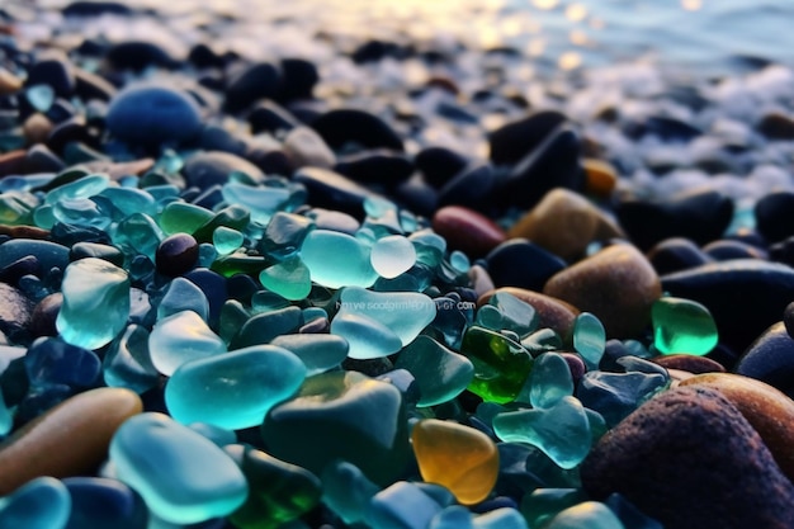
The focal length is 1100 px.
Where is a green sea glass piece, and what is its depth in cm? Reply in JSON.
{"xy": [683, 326], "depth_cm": 30.6}
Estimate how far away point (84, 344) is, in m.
0.241
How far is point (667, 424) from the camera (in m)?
0.230
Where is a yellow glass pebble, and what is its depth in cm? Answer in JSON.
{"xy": [455, 458], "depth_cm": 22.7}
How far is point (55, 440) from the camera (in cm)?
21.8
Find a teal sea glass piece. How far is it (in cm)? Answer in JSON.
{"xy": [341, 425], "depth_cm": 22.3}
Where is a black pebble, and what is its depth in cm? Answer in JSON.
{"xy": [676, 218], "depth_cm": 42.3}
